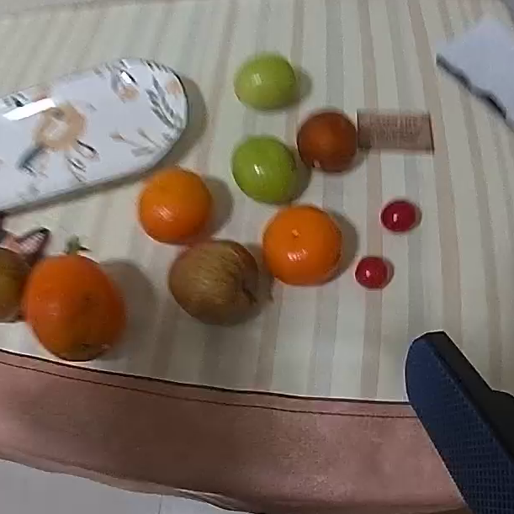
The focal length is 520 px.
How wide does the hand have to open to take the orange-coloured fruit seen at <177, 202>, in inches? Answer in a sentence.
The physical width of the orange-coloured fruit seen at <177, 202> comes out to 2.4 in.
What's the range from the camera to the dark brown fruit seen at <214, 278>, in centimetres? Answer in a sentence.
The camera sees the dark brown fruit seen at <214, 278> at a depth of 36.7 cm.
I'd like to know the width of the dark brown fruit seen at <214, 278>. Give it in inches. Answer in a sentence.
For the dark brown fruit seen at <214, 278>, the width is 2.7 in.
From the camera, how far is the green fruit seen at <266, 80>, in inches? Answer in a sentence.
Seen from the camera, the green fruit seen at <266, 80> lies at a depth of 18.8 in.
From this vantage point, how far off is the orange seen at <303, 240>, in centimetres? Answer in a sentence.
Relative to the camera, the orange seen at <303, 240> sits at a depth of 38.5 cm.
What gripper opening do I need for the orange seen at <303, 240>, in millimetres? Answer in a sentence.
To fit around the orange seen at <303, 240>, the fingers should spread 61 mm.
